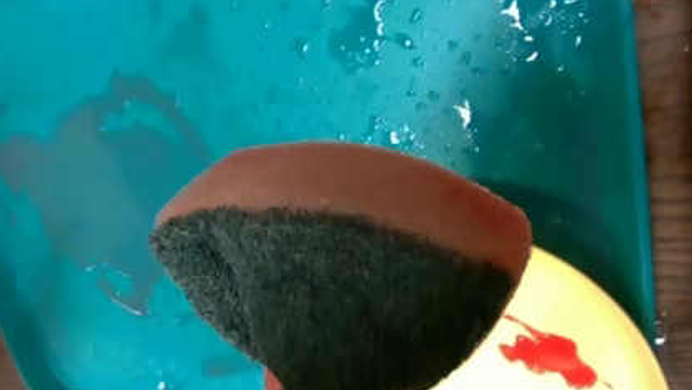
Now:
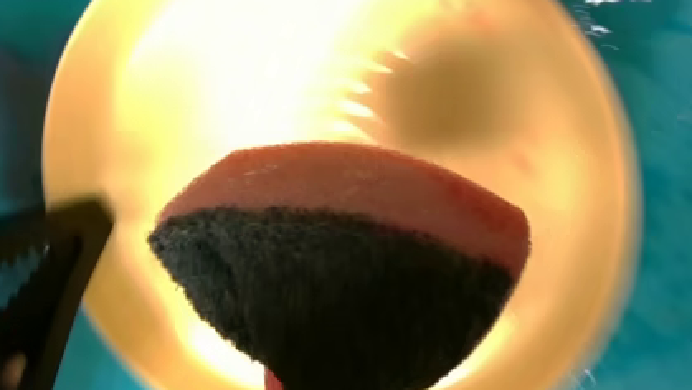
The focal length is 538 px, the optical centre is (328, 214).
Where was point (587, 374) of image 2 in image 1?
hidden
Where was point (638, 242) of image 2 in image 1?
hidden
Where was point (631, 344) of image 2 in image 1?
hidden
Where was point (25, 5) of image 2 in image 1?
[39, 108]
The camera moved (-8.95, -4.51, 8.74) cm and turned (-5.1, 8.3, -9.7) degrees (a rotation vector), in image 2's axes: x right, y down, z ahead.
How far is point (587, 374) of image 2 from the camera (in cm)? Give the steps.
Match in image 1: hidden, so can't triangulate
Depth by eye ~ 18.8 cm
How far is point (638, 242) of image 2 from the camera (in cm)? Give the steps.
Match in image 1: hidden, so can't triangulate
Depth by eye ~ 16.6 cm
